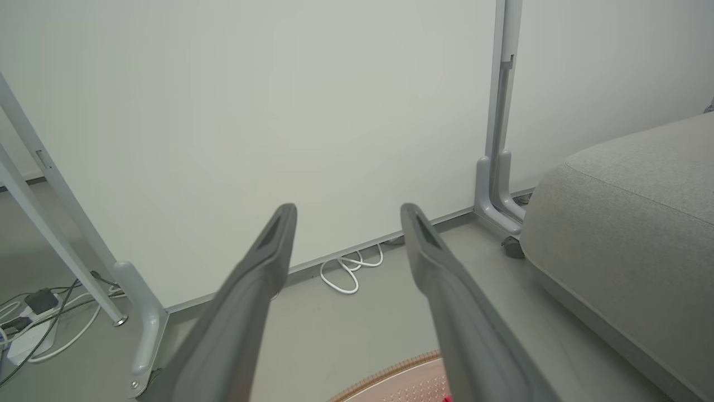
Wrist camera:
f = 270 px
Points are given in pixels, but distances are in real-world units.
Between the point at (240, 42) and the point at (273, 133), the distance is 18 cm.
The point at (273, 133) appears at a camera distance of 57 cm.
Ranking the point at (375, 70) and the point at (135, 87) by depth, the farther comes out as the point at (375, 70).
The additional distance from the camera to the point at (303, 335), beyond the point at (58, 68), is 22 cm.
